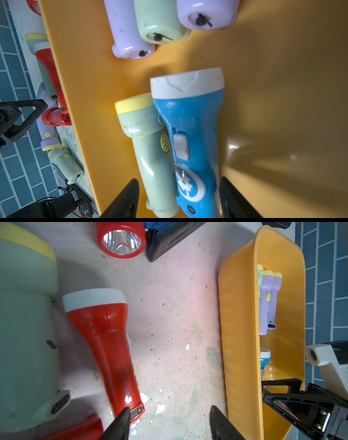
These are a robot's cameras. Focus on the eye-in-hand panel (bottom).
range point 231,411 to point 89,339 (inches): 10.3
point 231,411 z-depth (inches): 9.2
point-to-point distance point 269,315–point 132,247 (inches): 11.3
